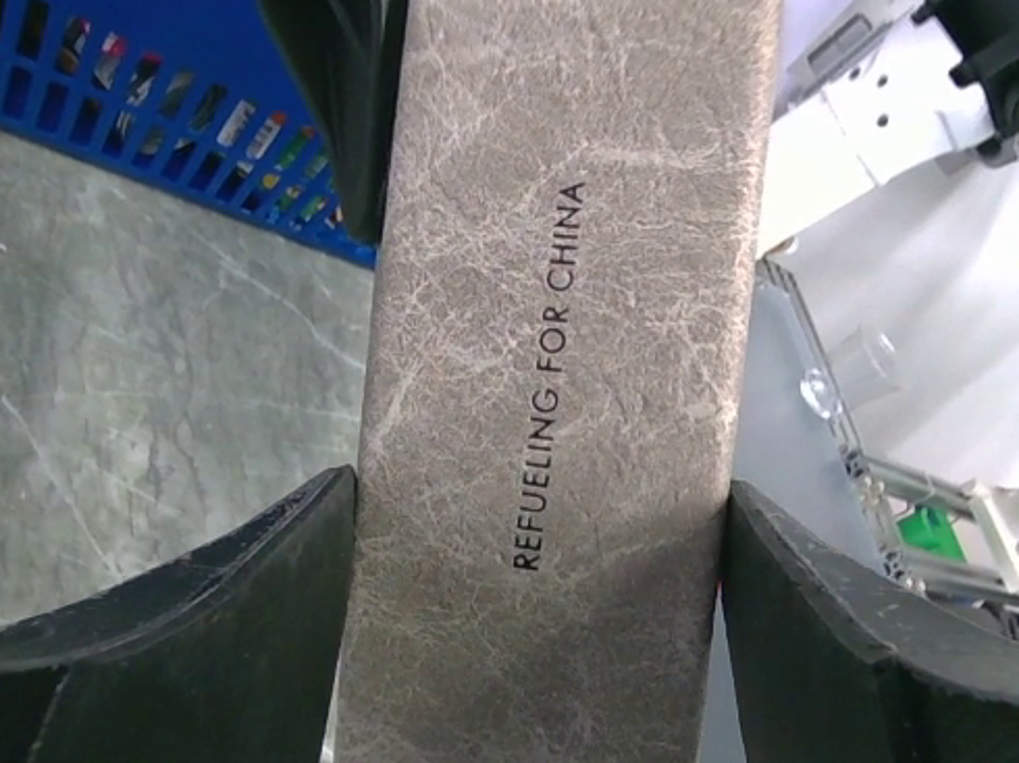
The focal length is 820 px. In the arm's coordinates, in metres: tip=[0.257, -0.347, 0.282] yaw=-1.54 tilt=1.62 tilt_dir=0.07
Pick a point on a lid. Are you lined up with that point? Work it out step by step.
Lid: pixel (562, 373)
Where the gripper would land if lowered straight down: (545, 494)
Offset right in the image: about -0.013 m (measured in the arm's xy plane; from this camera angle, the point appears right of the landing spot)
Offset up in the image: about 0.005 m
Image right, in the arm's axes = (cos(yaw), sin(yaw)) = (cos(-1.54), sin(-1.54)) = (0.031, -1.000)
Image up, in the arm's axes = (-sin(yaw), cos(yaw)) = (1.000, 0.031)
Move = offset right * image right + offset up * image up = -0.013 * (0.031, -1.000) + 0.005 * (1.000, 0.031) = (0.005, 0.013) m
New position = tip + move = (0.257, -0.347) + (0.005, 0.013) = (0.262, -0.334) m
Distance to move = sqrt(0.005^2 + 0.013^2) = 0.014 m
Lined up (within 0.02 m)? 0.014 < 0.02, so yes
